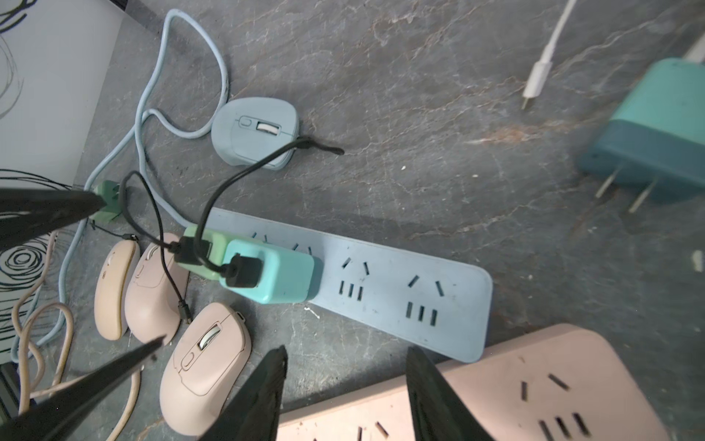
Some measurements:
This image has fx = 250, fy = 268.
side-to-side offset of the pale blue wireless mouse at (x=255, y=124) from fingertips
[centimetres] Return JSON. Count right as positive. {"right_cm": -7.9}
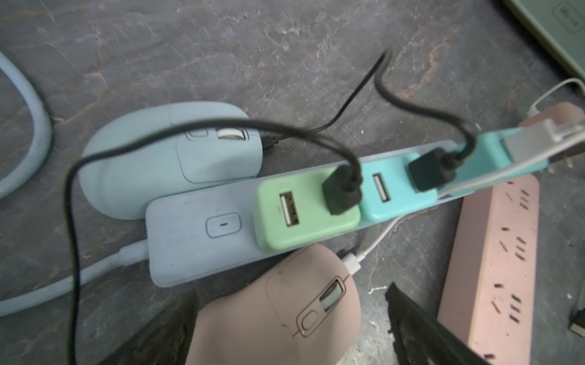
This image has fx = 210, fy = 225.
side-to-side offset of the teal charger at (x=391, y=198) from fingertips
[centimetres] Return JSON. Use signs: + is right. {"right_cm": 4.3}
